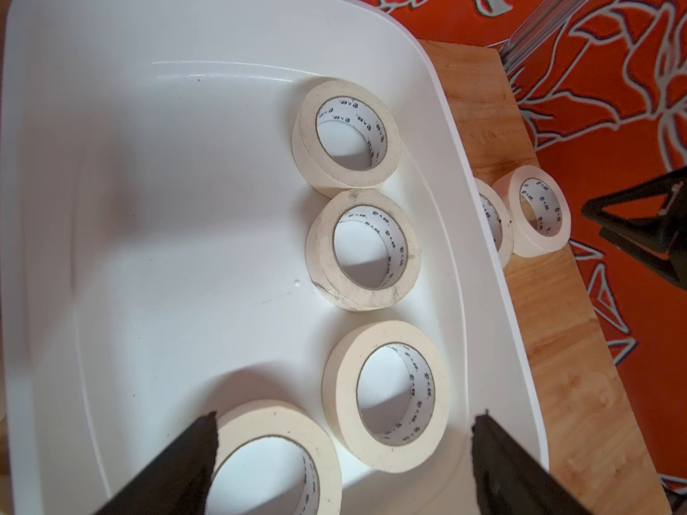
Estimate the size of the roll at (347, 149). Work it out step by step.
Real size ≈ 11.7 cm
Endpoints: (331, 80), (356, 188)
Apparent size = sqrt((356 - 331)^2 + (188 - 80)^2) = 111 px
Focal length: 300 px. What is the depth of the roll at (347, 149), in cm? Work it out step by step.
Distance from the camera = focal length * real size / apparent size = 300 * 11.7 / 111 = 31.6 cm
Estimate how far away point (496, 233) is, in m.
0.373
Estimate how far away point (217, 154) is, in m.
0.292
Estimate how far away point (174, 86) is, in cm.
29.1
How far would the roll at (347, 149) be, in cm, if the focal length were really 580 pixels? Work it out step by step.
Distance from the camera = focal length * real size / apparent size = 580 * 11.7 / 111 = 61.1 cm
